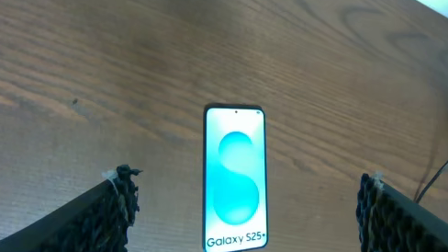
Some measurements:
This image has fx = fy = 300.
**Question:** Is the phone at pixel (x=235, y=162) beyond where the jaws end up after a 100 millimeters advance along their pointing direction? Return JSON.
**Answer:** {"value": true}

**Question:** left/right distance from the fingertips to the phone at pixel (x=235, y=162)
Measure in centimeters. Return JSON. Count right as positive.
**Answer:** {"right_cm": -1.6}

